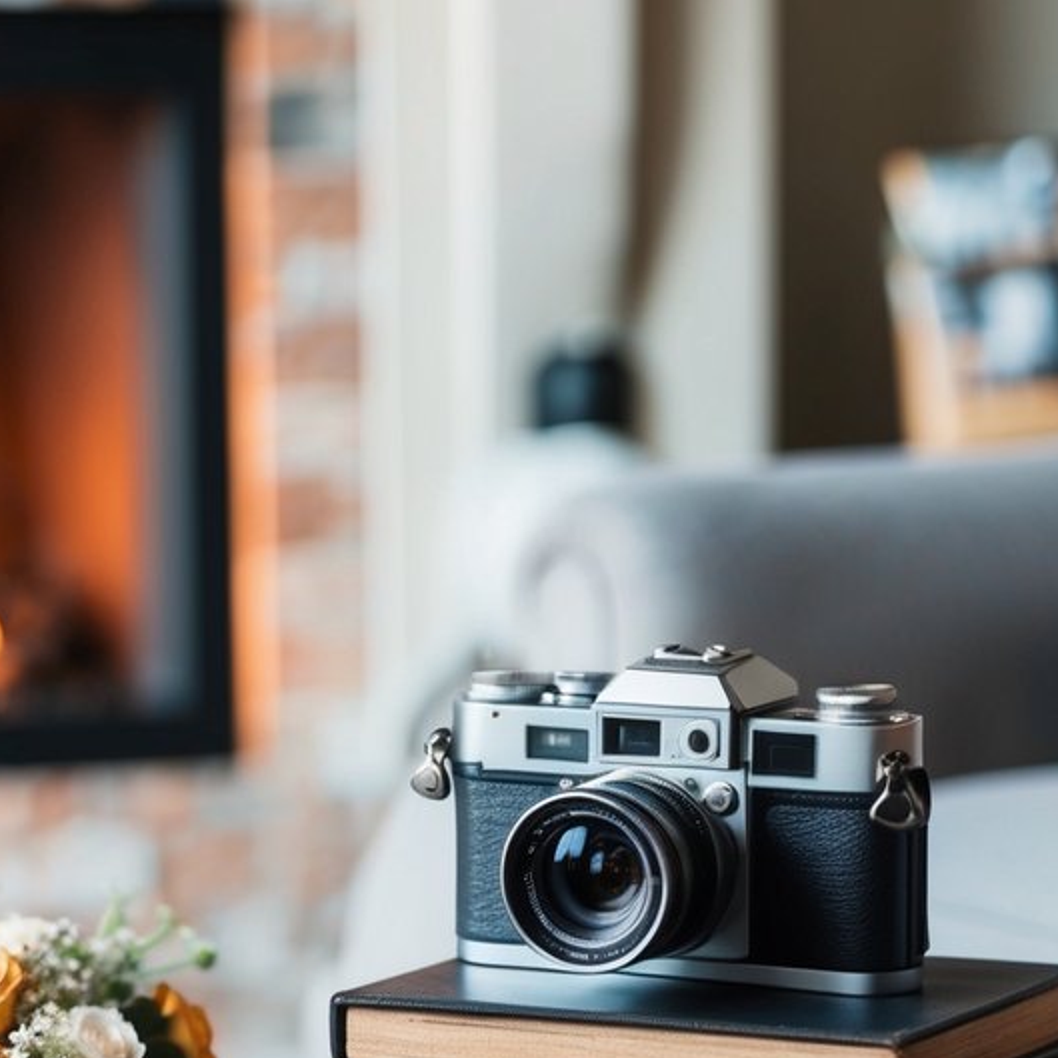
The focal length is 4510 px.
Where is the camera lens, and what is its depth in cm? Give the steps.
Location: (615, 871)
Opposite edges: (505, 889), (727, 857)
Size in pixels = √((727 - 505)² + (889 - 857)²) = 224 px
Actual size ≈ 6.7 cm
Distance from the camera = focal length × actual size / size in pixels = 4510 × 6.7 / 224 = 134.9 cm
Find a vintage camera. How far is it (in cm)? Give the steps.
Location: (687, 823)
Opposite edges: (419, 789), (925, 853)
Size in pixels = √((925 - 419)² + (853 - 789)²) = 510 px
Actual size ≈ 15.3 cm
Distance from the camera = focal length × actual size / size in pixels = 4510 × 15.3 / 510 = 135.3 cm
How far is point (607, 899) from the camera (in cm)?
136.3
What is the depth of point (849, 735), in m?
1.34
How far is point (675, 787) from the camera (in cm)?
135.3
